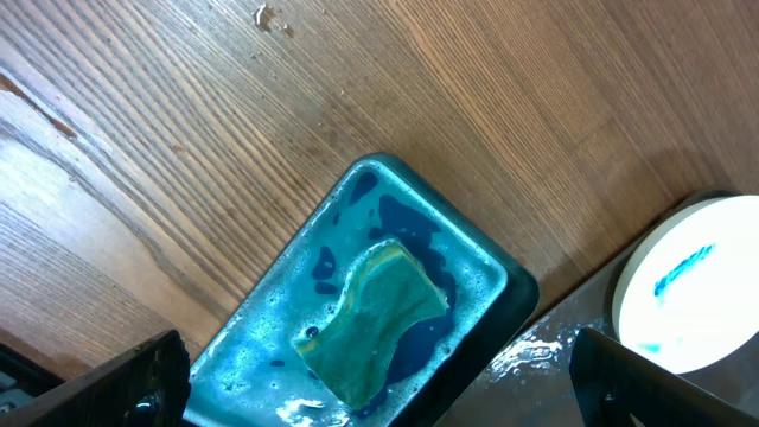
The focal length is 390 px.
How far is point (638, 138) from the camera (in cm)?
33.1
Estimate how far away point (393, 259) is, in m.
0.29
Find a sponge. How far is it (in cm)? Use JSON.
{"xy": [394, 298], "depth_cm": 29.7}
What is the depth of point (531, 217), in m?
0.33
